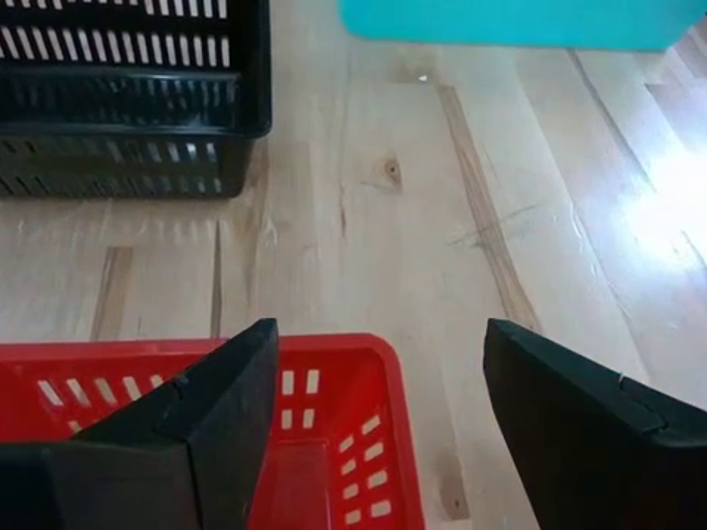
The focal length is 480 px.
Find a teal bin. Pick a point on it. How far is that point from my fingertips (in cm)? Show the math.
Where the fingertips would meet: pixel (390, 344), depth ≈ 10.9 cm
Teal bin: pixel (617, 24), depth ≈ 30.6 cm
Forward = object depth − fingertip depth = 30.6 − 10.9 = 19.7 cm
Right of the fingertips ≈ 16.7 cm
Down from the fingertips ≈ -17.3 cm
Straight-line distance = √(forward² + right² + down²) = √(19.7² + 16.7² + (-17.3)²) = 31.1 cm
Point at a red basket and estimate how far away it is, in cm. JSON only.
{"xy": [2, 392], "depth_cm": 12.2}
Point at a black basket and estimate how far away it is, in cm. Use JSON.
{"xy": [55, 97], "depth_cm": 23.6}
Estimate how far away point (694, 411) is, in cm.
6.7
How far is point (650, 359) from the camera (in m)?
0.202
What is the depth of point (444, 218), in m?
0.228
